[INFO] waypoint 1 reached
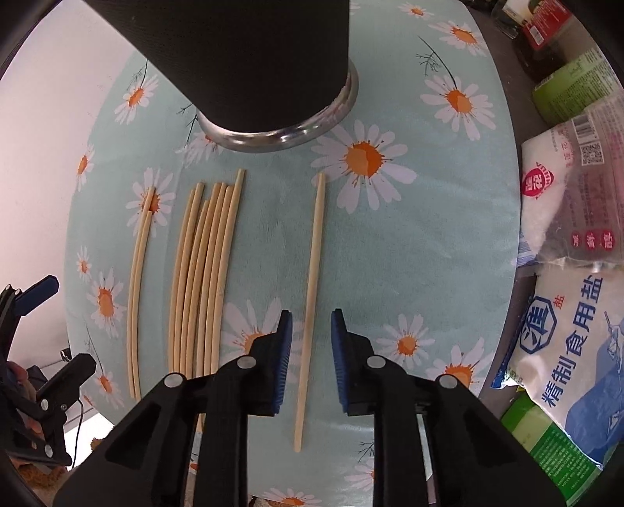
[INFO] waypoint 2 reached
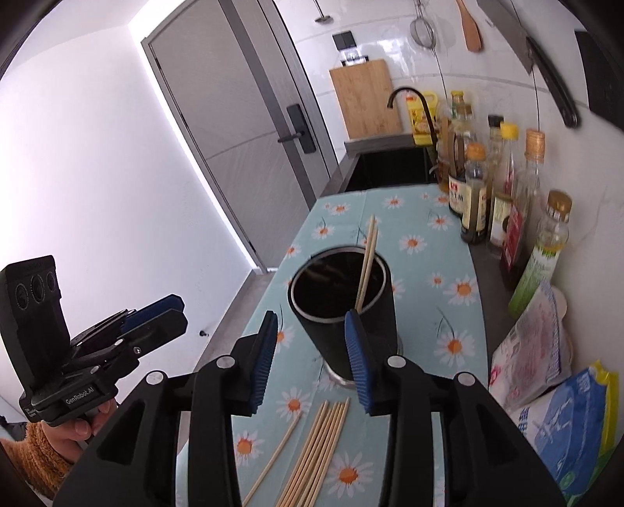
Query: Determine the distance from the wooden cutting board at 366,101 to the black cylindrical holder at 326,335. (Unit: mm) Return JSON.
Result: {"result_mm": 1033}
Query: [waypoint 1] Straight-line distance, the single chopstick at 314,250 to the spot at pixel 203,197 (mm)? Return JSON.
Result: {"result_mm": 81}
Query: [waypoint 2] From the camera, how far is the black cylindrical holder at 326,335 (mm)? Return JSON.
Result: {"result_mm": 217}
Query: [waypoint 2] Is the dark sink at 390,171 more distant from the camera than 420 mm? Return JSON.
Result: {"result": true}
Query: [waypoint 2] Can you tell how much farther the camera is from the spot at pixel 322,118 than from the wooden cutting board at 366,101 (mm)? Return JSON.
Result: {"result_mm": 148}
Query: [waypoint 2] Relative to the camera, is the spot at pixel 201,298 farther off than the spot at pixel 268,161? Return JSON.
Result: {"result": true}
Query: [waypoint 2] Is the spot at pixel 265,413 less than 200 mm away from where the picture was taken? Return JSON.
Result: {"result": false}
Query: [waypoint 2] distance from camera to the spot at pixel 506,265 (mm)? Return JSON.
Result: {"result_mm": 301}
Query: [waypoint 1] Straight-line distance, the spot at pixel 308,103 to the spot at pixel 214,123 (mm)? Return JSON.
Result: {"result_mm": 62}
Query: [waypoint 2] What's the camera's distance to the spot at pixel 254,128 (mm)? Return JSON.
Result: {"result_mm": 1167}
